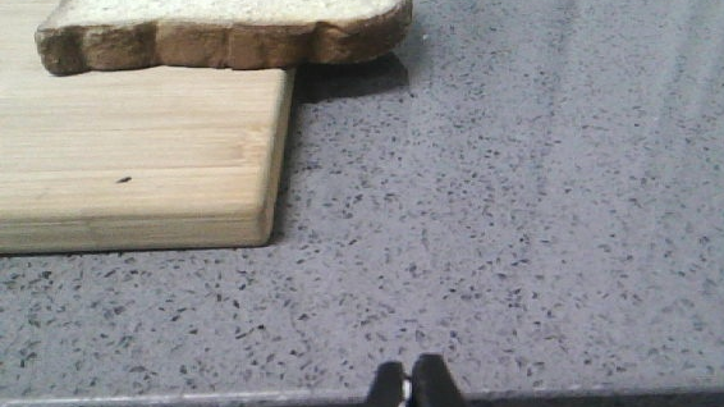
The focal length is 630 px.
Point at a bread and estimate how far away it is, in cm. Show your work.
Location: (232, 0)
Edges: (56, 10), (411, 0)
Apparent span = sqrt((411 - 56)^2 + (10 - 0)^2) = 355 px
Actual span: about 13.8 cm
Depth = focal length * actual span / apparent span = 630 * 13.8 / 355 = 24.5 cm
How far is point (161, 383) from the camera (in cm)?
15.7
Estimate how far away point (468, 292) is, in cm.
18.1
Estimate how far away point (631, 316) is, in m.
0.175
